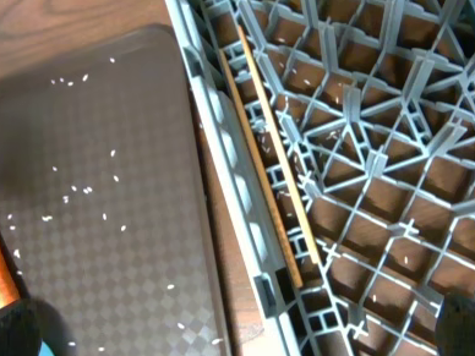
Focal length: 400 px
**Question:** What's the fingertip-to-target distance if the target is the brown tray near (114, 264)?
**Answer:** 34.9 centimetres

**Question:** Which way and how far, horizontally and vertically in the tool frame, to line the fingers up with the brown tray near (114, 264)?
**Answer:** 12.8 centimetres left, 17.9 centimetres down

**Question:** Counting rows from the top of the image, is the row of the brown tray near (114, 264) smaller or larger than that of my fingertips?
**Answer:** smaller

